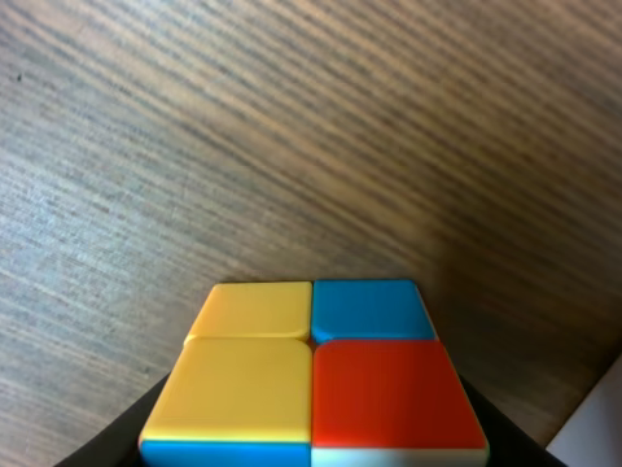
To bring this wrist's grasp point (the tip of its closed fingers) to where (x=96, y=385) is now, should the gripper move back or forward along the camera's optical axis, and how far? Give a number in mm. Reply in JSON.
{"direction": "forward", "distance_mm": 26}

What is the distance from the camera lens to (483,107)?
8.9 centimetres

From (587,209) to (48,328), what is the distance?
14.1cm

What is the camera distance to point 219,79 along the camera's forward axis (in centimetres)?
9.1

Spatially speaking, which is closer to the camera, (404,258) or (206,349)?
(206,349)

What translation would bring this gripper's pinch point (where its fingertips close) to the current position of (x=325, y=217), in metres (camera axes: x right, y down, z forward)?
(0.003, -0.038, 0.004)

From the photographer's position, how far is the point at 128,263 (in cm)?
10.7

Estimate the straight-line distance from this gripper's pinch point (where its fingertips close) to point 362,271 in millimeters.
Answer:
29

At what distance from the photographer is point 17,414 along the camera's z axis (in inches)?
4.99

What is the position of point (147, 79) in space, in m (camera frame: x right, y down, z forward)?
(-0.036, -0.033, 0.091)

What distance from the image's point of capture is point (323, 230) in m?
0.101

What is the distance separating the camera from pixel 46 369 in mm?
120

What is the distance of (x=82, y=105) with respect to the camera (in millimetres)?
94

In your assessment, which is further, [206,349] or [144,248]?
[144,248]

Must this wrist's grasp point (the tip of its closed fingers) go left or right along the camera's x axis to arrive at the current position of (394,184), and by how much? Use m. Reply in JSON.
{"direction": "right", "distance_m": 0.019}

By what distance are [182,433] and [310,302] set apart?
0.040 m

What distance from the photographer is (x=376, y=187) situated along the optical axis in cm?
9.6

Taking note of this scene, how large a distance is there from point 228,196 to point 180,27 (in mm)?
37

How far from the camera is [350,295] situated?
9.6cm

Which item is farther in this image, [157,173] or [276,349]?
[157,173]

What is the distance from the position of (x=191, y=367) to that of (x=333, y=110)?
59 millimetres

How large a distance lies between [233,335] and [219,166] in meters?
0.039

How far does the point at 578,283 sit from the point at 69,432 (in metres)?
0.150

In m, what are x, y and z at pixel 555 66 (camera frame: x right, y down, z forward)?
(0.051, -0.035, 0.086)

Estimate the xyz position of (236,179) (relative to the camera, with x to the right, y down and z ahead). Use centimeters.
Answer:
(-1.7, -1.2, 9.8)
